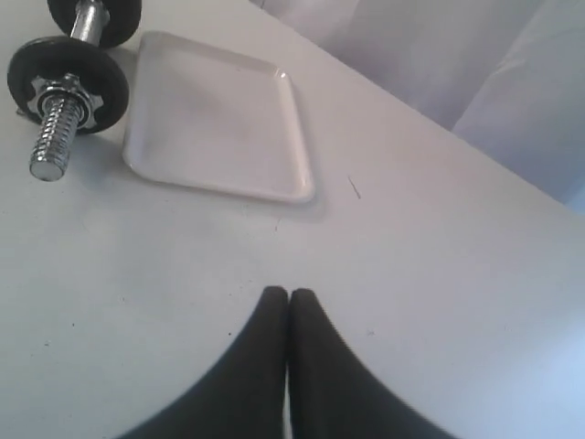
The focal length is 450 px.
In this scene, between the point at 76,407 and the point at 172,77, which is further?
the point at 172,77

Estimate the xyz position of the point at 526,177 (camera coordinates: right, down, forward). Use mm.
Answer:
(384, -36, 744)

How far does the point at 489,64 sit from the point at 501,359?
47.0 cm

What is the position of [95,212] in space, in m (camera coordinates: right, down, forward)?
(-0.163, 0.011, 0.378)

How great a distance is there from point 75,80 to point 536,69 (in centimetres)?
62.9

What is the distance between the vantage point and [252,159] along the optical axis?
1.628 ft

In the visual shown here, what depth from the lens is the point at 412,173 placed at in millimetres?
590

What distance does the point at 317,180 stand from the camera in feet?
1.677

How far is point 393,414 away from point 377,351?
1.075ft

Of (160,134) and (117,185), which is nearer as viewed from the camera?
(117,185)

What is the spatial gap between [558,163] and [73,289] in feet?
2.301

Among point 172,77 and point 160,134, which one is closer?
point 160,134

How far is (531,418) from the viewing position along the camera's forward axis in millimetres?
381

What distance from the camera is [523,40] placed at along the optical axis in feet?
2.197

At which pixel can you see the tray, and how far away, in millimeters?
[220,120], 526 millimeters

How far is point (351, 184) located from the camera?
0.527m

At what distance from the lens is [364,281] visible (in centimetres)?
42.7

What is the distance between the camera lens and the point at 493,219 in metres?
0.578
